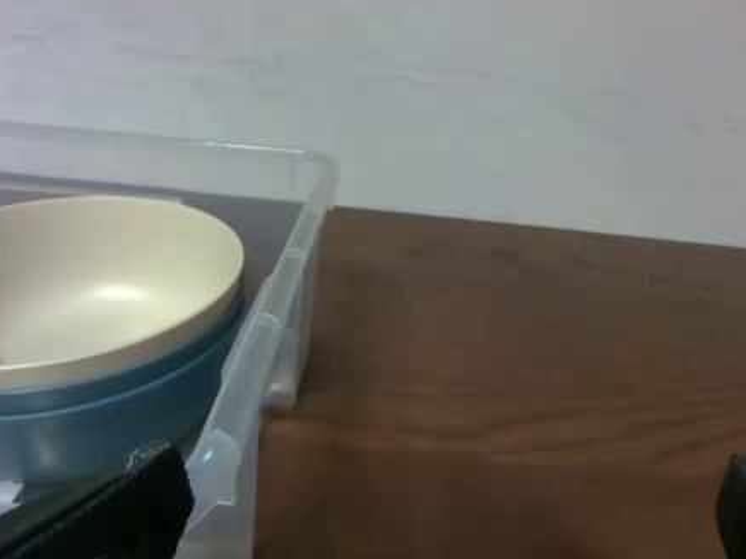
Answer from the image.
From the tips of the fingers, how far is it to the blue bowl @ (x=48, y=397)? Report lengths in cm. Format: JSON
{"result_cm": 18.6}
how far till the fingertips are even with the cream bowl @ (x=64, y=286)
Report lengths in cm. Format: JSON
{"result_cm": 21.3}
The cream bowl @ (x=64, y=286), left of the hand or right of it? Format: JSON
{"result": "left"}
